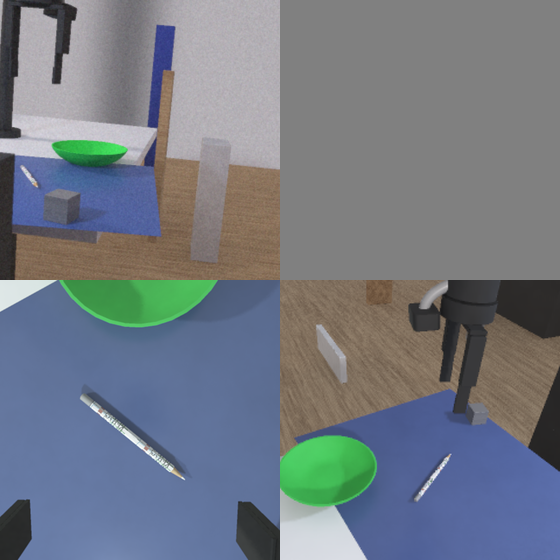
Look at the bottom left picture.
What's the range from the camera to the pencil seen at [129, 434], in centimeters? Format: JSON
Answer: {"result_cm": 28.2}
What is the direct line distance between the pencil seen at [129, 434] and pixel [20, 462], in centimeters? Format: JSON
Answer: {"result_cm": 12.9}
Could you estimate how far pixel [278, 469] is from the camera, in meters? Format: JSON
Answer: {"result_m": 0.291}
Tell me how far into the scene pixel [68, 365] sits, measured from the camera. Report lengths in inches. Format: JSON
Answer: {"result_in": 11.1}
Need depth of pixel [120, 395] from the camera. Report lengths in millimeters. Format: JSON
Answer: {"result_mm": 285}
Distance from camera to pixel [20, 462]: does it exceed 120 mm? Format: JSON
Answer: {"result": true}
